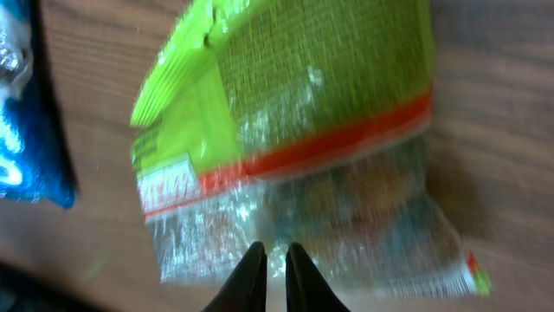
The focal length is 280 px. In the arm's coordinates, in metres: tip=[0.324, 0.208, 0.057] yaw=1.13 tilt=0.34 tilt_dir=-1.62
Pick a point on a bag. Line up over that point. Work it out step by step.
Bag: at (281, 113)
Going straight down, the gripper lands at: (305, 181)
Offset right in the image ≈ -0.013 m
Offset up in the image ≈ 0.030 m
Image right, in the arm's axes = (cos(yaw), sin(yaw)) = (cos(1.13), sin(1.13)) = (0.427, 0.904)
Image up, in the arm's axes = (-sin(yaw), cos(yaw)) = (-0.904, 0.427)
Move = offset right · image right + offset up · image up = -0.013 · (0.427, 0.904) + 0.030 · (-0.904, 0.427) = (-0.033, 0.001) m
New position = tip + move = (0.324, 0.208) + (-0.033, 0.001) = (0.291, 0.209) m
Distance to move = √((-0.033)² + 0.001²) = 0.033 m
Already lined up (within 0.02 m)? 0.033 ≥ 0.02, so no
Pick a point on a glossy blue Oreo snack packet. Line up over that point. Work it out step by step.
Glossy blue Oreo snack packet: at (35, 180)
Going straight down, the gripper lands at: (305, 181)
Offset right in the image ≈ -0.192 m
Offset up in the image ≈ -0.042 m
Image right, in the arm's axes = (cos(yaw), sin(yaw)) = (cos(1.13), sin(1.13)) = (0.427, 0.904)
Image up, in the arm's axes = (-sin(yaw), cos(yaw)) = (-0.904, 0.427)
Move = offset right · image right + offset up · image up = -0.192 · (0.427, 0.904) + (-0.042) · (-0.904, 0.427) = (-0.044, -0.192) m
New position = tip + move = (0.324, 0.208) + (-0.044, -0.192) = (0.280, 0.016) m
Distance to move = √((-0.044)² + (-0.192)²) = 0.197 m
Already lined up (within 0.02 m)? 0.197 ≥ 0.02, so no
